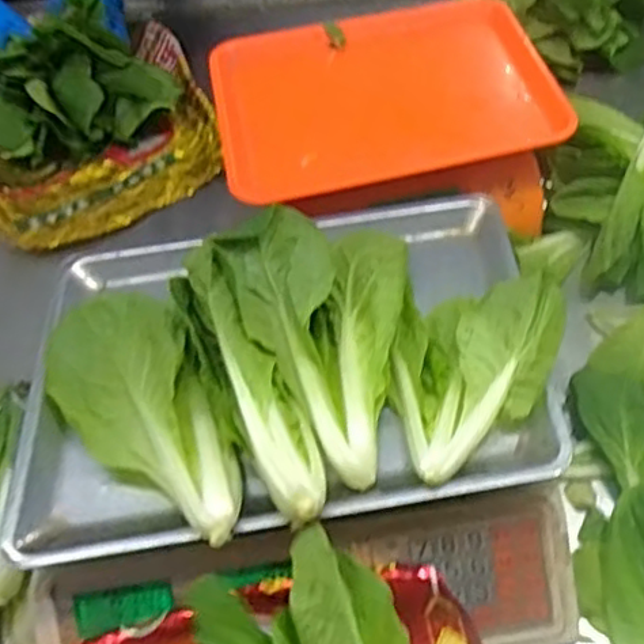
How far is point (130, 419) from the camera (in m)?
0.494
